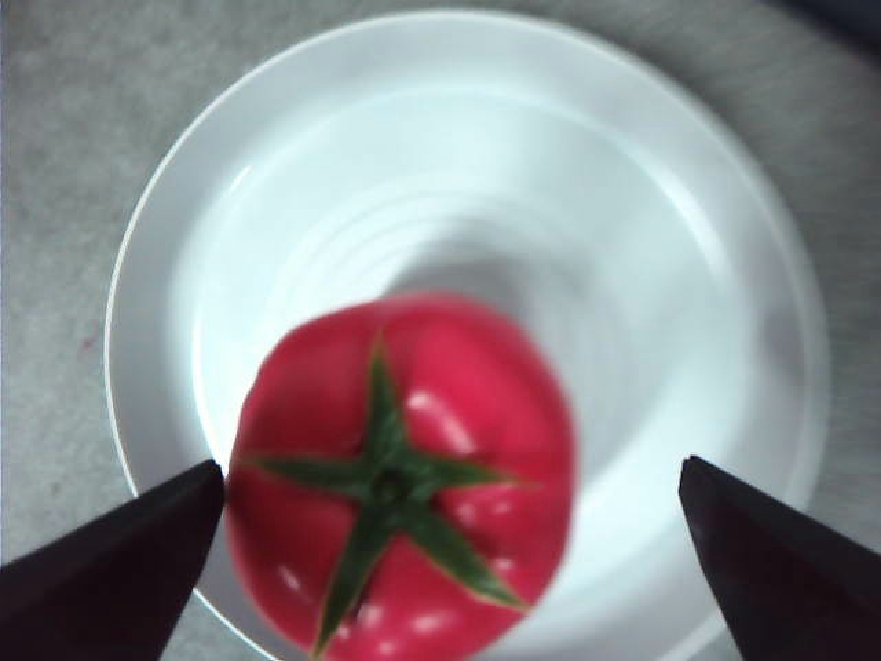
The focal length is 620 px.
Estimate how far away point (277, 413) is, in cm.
10.7
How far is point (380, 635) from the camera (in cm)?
9.6
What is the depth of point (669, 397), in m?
0.169
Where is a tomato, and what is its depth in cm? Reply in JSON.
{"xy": [399, 482], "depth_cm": 9.8}
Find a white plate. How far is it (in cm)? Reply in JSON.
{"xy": [497, 157], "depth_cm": 16.9}
